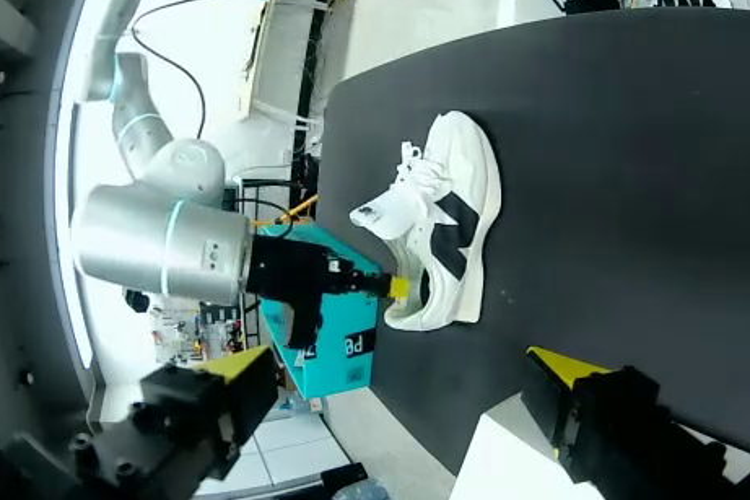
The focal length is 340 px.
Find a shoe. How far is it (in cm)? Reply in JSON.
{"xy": [436, 217], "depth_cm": 39.9}
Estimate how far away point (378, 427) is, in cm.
226.6
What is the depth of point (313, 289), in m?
0.330
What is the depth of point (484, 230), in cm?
42.2
